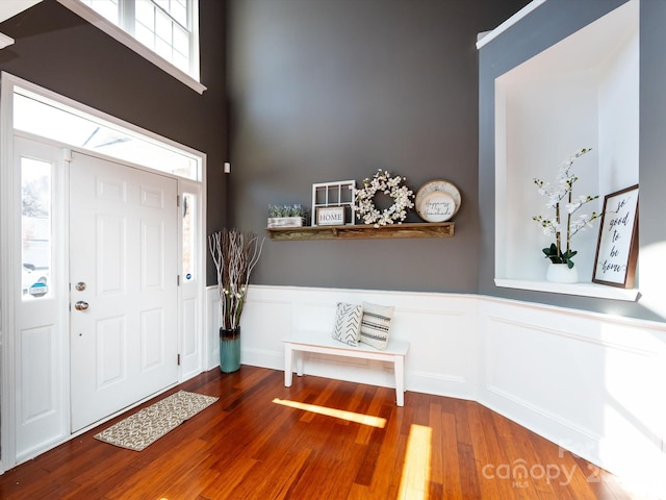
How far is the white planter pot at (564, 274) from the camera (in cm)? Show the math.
Edges: (546, 272), (577, 274)
Real size ≈ 23.1 cm
Size in pixels = sqrt((577 - 546)^2 + (274 - 272)^2) = 31 px
Focal length ≈ 300 px
Distance from the camera = focal length * real size / size in pixels = 300 * 23.1 / 31 = 223.5 cm
